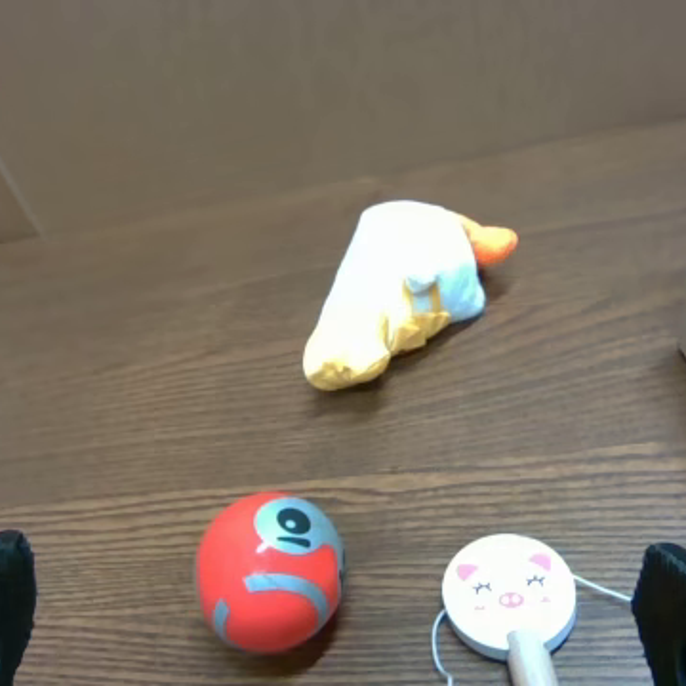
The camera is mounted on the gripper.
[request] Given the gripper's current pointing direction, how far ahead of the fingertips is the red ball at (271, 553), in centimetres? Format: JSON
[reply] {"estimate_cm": 9.5}
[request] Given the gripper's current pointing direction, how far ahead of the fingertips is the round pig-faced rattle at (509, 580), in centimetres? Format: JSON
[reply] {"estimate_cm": 10.5}
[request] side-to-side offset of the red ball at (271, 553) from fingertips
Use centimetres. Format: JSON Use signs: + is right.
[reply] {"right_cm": -2.4}
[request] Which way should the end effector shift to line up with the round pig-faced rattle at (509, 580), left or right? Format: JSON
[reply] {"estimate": "right"}
